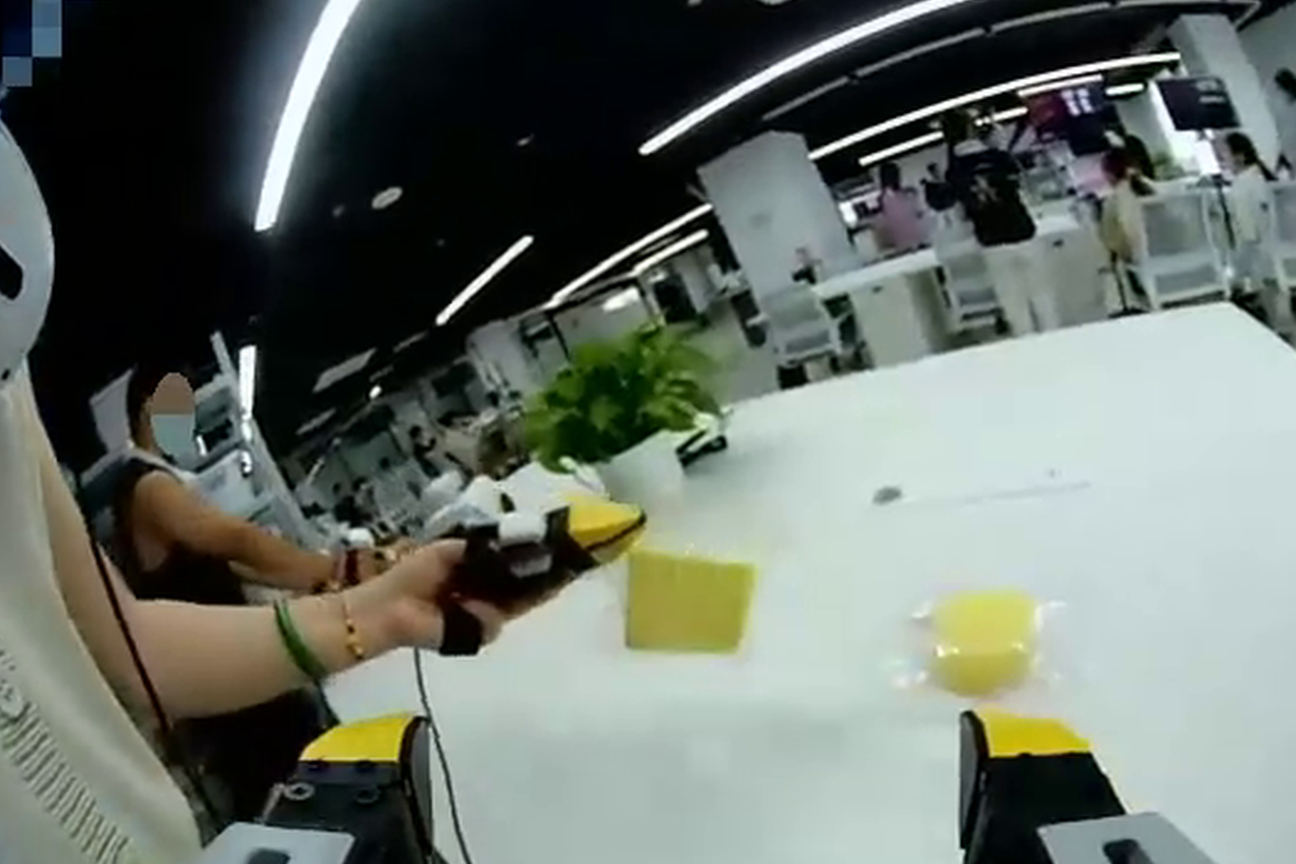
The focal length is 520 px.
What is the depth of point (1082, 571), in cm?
34.8
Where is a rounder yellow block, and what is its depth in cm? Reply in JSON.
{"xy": [983, 640], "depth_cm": 30.9}
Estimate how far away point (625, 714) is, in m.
0.470
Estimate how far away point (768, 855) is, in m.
0.275
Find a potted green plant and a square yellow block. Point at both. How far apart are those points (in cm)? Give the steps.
Potted green plant: pixel (623, 411), depth ≈ 83.4 cm
Square yellow block: pixel (689, 601), depth ≈ 34.1 cm
Offset in the image plane ≈ 23.2 cm
Depth offset = 83.4 − 34.1 = 49.3 cm
Total distance = √(offset in the image plane² + depth offset²) = √(23.2² + 49.3²) = 54.5 cm
